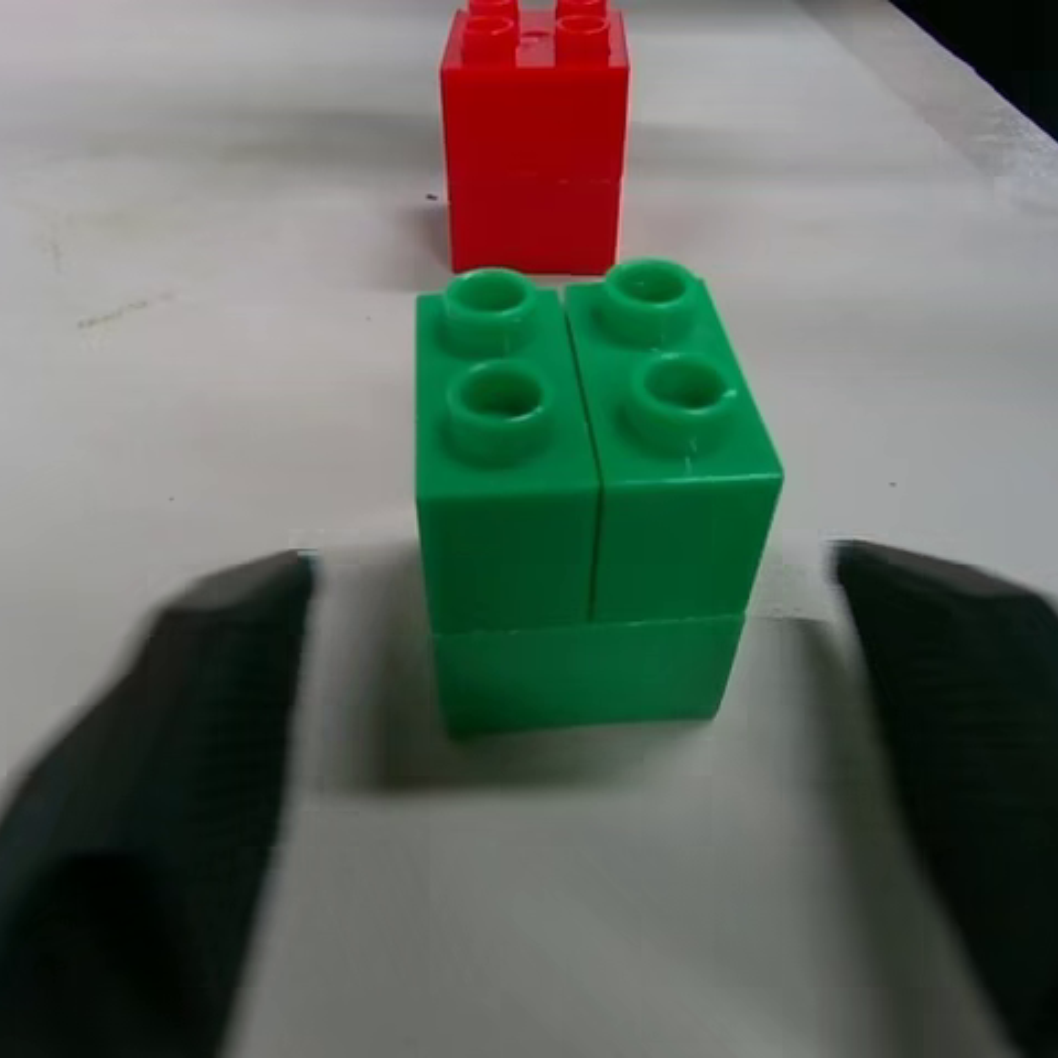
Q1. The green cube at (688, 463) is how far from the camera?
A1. ~7.9 centimeters

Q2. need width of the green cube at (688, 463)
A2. ~1.7 centimeters

